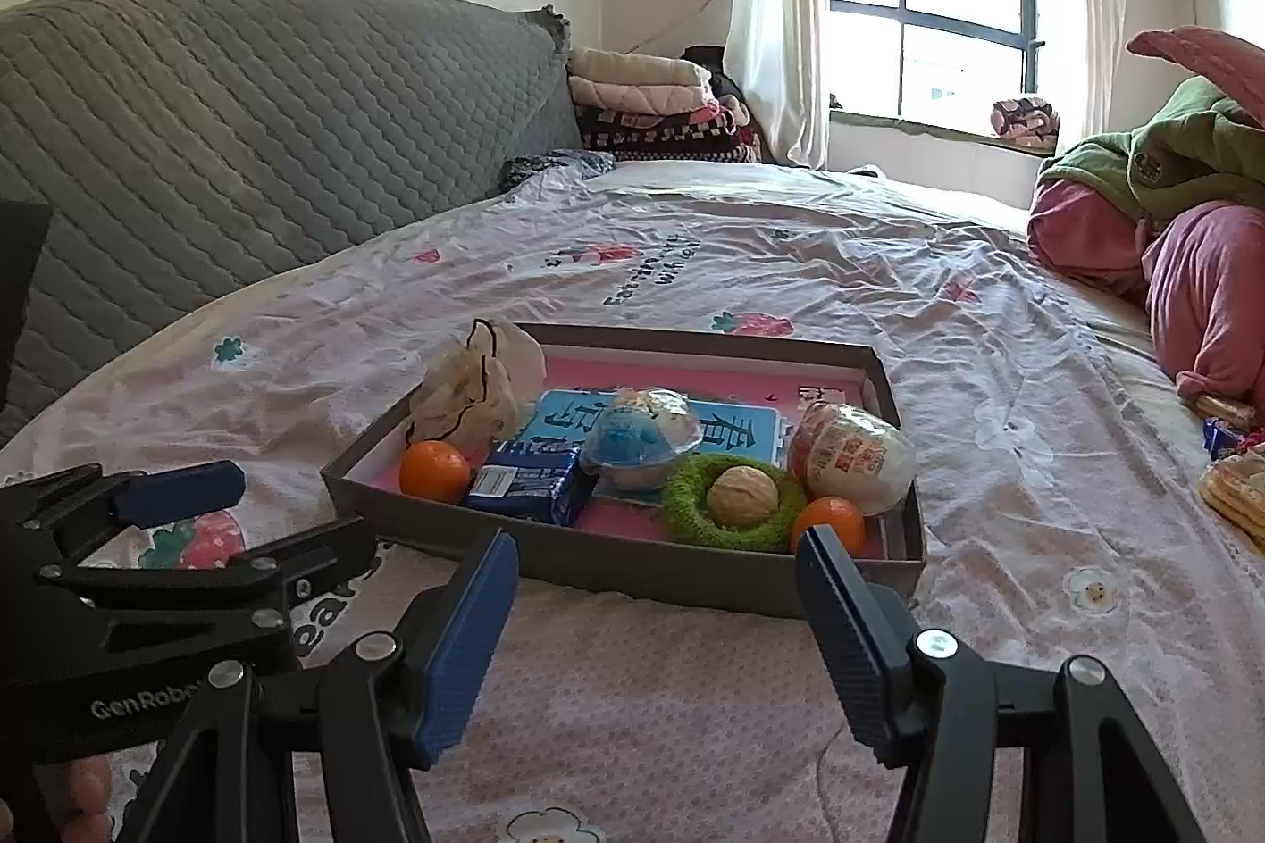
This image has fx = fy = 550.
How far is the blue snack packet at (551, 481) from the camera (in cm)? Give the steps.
Real size ≈ 6.0 cm
Endpoints: (478, 469), (593, 489)
Apparent size = √((593 - 478)² + (489 - 469)²) = 117 px
Depth = focal length · real size / apparent size = 550 · 6.0 / 117 = 28.2 cm
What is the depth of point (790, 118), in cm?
233.9
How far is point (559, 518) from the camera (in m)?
0.25
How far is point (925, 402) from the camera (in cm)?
37.7
